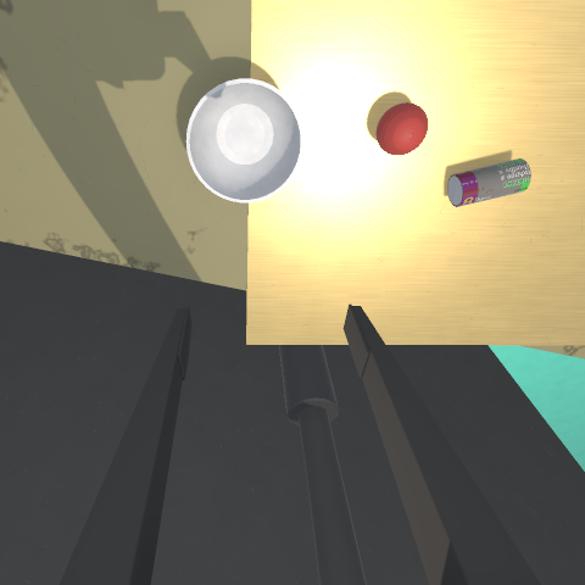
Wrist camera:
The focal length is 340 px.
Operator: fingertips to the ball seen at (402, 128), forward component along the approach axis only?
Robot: Still 20.2 centimeters.
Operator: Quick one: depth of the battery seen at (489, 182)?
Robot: The camera is 32.8 centimeters from the battery seen at (489, 182).
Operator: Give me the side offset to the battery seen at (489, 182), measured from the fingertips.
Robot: I'd say 22.7 centimeters right.
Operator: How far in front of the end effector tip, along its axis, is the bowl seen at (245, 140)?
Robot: The bowl seen at (245, 140) is 23.9 centimeters ahead.
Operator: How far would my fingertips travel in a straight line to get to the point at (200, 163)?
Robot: I'd put it at 22.0 centimeters.
